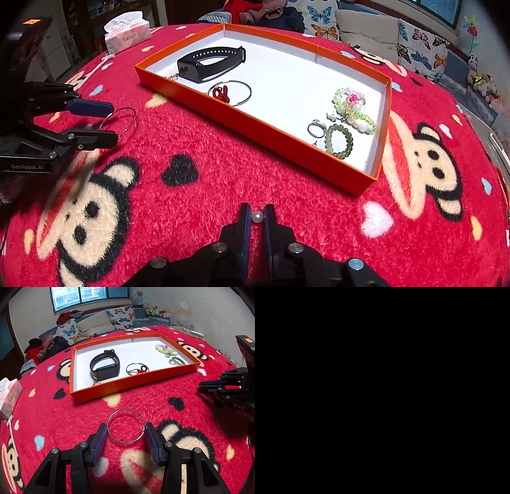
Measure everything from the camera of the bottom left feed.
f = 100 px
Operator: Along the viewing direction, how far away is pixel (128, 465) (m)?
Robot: 0.102 m.
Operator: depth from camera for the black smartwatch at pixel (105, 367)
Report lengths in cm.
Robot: 18.5 cm.
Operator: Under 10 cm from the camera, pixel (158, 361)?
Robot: No.
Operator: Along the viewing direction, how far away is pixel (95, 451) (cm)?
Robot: 7.0 cm.
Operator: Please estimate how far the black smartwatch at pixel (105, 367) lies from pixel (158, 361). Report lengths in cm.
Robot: 13.8 cm.
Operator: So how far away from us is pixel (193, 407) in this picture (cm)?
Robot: 15.5 cm.
